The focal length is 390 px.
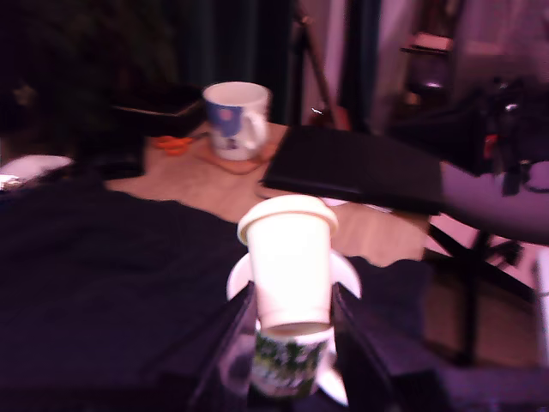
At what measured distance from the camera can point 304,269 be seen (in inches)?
4.55

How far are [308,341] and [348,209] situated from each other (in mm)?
247

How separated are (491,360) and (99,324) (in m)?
1.192

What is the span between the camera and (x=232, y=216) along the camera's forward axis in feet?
1.395

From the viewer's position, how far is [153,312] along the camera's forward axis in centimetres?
31.1

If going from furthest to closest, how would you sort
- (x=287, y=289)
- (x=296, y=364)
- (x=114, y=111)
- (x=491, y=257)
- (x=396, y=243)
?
(x=491, y=257) > (x=114, y=111) > (x=396, y=243) > (x=296, y=364) > (x=287, y=289)

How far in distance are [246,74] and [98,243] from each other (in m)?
0.678

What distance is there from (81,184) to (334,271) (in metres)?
0.294

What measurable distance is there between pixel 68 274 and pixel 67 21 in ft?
1.023

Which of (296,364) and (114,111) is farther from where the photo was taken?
(114,111)

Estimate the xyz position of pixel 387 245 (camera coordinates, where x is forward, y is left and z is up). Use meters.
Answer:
(0.396, -0.113, -0.036)

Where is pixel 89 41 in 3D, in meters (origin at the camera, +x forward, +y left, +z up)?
(0.482, 0.232, 0.208)

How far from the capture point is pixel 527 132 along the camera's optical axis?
0.942 ft

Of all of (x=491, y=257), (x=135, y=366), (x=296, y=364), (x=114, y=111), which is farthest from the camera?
(x=491, y=257)

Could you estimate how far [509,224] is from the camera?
33.58 inches

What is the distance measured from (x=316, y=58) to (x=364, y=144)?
0.711m

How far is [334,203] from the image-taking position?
448 mm

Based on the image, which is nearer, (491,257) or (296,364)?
(296,364)

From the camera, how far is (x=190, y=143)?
1.814 ft

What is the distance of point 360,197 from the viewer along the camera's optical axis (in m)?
0.446

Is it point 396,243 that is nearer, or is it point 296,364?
point 296,364

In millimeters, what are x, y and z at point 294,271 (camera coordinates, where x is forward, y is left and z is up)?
(115, -5, -18)

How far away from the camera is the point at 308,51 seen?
1.121 m
